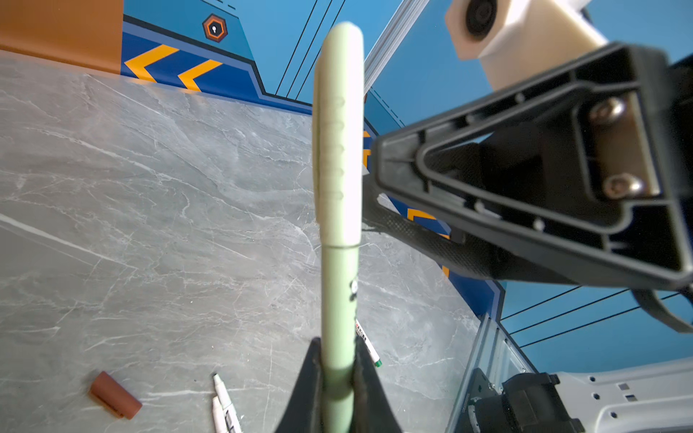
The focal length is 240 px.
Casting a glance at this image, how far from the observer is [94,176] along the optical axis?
0.29 metres

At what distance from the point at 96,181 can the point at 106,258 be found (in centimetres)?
10.0

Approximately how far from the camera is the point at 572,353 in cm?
56.9

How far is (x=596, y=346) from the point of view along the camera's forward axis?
0.54m

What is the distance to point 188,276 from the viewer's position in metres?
0.29

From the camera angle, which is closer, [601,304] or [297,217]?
[297,217]

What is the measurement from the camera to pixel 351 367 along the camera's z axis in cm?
7.8

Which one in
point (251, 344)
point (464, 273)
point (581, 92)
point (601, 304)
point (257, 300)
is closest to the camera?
point (581, 92)

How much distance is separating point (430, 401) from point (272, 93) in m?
0.71

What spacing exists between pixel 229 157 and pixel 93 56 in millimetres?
252

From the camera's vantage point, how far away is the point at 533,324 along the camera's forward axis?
1.998 feet

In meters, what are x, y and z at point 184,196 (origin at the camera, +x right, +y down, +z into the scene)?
(-0.217, -0.021, 0.344)

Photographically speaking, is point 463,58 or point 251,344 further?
point 251,344

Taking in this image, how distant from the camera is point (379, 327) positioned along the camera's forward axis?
0.41 m

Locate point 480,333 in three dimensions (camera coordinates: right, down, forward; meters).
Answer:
(0.347, 0.275, 0.588)

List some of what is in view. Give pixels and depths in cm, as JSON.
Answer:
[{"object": "pale sage pen", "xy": [338, 300], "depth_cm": 7.3}]

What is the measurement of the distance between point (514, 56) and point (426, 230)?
0.09m

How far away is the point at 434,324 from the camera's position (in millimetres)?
504
